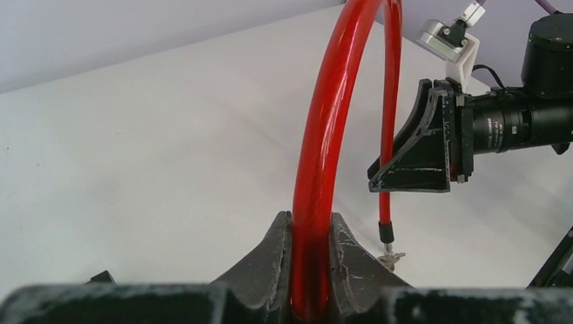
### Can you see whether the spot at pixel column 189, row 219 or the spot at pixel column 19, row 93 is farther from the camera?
The spot at pixel column 19, row 93.

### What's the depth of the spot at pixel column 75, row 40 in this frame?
637 mm.

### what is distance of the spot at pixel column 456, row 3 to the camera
782 mm.

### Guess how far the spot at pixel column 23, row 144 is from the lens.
536 mm.

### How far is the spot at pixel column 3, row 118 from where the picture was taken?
569 mm.

